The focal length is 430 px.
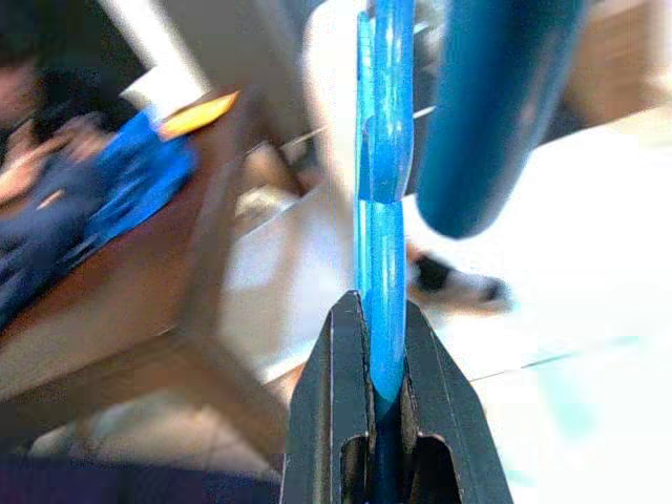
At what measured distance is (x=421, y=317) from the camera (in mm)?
89

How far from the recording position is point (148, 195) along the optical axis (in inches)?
21.84

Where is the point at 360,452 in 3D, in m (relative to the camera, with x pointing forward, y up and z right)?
(0.063, -0.030, 0.004)

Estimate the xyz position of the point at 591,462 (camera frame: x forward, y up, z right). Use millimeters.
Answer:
(717, -364, 436)

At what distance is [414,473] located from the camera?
67 mm

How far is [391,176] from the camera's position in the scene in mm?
80

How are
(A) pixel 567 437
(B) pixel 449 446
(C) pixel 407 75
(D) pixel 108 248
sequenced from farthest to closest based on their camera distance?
1. (A) pixel 567 437
2. (D) pixel 108 248
3. (C) pixel 407 75
4. (B) pixel 449 446

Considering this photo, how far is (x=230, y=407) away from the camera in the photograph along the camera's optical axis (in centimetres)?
40.2

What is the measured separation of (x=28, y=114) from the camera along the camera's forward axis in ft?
3.487

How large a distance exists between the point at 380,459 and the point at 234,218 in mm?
465

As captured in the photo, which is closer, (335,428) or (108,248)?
(335,428)

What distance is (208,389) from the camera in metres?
0.378

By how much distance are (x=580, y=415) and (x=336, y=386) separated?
0.880 metres

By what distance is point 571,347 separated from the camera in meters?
0.870

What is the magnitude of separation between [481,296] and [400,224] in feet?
3.176

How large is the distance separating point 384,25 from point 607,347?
95.7 cm
